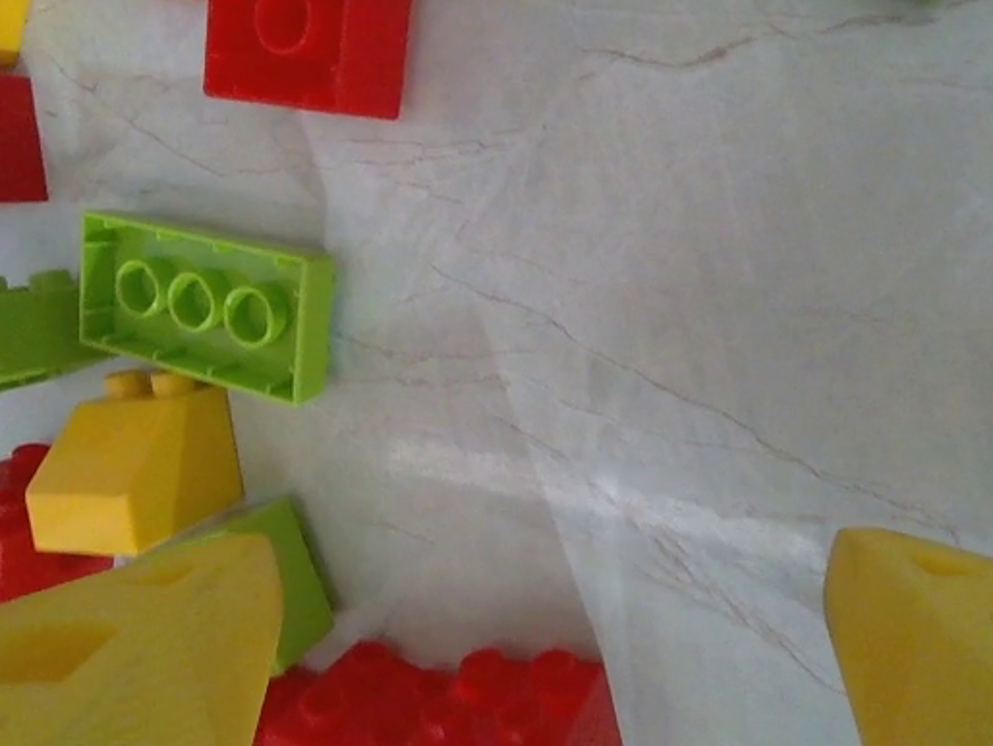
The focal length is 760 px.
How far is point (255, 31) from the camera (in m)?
0.140
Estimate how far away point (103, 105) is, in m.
0.184
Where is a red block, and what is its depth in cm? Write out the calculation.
Pixel: (312, 0)
Endpoints: (209, 5), (409, 25)
Size in the image = sqrt((409 - 209)^2 + (25 - 5)^2) = 201 px
True size ≈ 3.6 cm
Depth = focal length * true size / size in the image = 760 * 3.6 / 201 = 13.6 cm
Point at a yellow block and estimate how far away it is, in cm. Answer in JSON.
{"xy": [141, 464], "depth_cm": 15.8}
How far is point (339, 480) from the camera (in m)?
0.172
